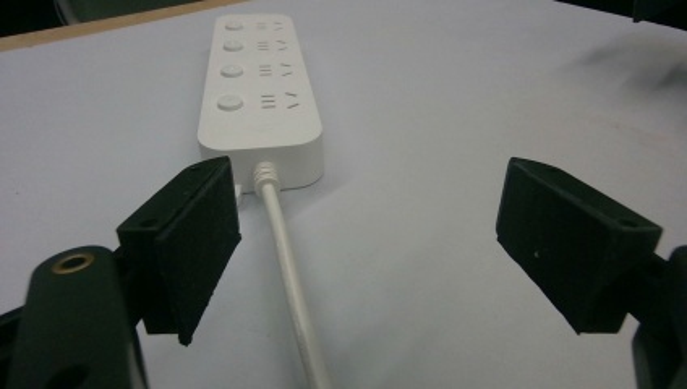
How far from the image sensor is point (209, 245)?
0.087 m

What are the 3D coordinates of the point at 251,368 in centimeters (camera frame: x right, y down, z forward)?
(-3.5, 6.6, 13.3)

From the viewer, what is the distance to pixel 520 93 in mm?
309

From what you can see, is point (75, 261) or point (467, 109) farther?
point (467, 109)

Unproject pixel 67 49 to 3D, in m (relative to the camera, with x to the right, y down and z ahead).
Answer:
(-0.262, -0.138, 0.331)

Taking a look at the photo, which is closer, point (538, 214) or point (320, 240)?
point (538, 214)

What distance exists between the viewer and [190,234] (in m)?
0.078

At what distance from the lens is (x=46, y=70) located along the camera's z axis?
297mm

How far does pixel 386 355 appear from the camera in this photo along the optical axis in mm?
138

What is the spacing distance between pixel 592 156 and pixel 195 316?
0.889 ft

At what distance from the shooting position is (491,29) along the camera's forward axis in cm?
42.7

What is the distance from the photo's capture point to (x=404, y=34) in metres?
0.404

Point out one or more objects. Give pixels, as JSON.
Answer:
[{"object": "white cable", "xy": [285, 268]}]

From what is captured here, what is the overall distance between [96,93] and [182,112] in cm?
8.0

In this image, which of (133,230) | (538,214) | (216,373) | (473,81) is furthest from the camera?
(473,81)

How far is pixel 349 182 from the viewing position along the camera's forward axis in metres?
0.214

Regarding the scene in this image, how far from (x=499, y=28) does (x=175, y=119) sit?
0.395 meters

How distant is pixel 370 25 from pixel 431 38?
77mm
